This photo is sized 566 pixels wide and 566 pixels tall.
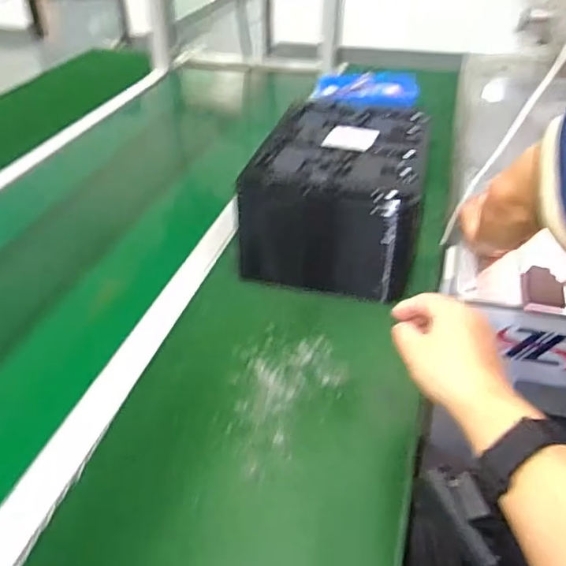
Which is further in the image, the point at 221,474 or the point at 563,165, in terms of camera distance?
the point at 221,474

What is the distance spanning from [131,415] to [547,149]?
0.444m

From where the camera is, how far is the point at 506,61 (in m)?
1.515

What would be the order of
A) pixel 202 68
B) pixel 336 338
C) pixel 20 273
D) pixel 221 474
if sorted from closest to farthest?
pixel 221 474, pixel 336 338, pixel 20 273, pixel 202 68

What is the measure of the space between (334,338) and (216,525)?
25.2cm

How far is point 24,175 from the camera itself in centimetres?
104.4

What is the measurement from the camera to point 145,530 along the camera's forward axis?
0.470 metres

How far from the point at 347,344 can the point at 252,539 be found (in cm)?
24.7

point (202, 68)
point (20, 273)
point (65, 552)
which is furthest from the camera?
point (202, 68)

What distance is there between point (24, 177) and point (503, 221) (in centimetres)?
85.2

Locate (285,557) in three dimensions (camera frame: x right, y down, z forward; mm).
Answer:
(2, 216, 448)

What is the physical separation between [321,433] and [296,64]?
1.244 meters

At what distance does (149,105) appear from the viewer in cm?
134.5

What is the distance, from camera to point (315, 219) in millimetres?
686

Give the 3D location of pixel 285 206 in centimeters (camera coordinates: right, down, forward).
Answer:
(0.3, -9.5, 70.6)

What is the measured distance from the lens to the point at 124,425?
561 mm

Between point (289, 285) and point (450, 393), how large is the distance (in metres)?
0.360

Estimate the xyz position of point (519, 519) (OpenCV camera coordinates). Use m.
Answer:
(0.140, 0.140, 0.337)

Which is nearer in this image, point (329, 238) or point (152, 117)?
point (329, 238)

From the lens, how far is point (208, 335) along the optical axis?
0.659 metres

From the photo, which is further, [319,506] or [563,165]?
[319,506]

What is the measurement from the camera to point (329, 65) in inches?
52.75

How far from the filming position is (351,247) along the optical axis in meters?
0.684
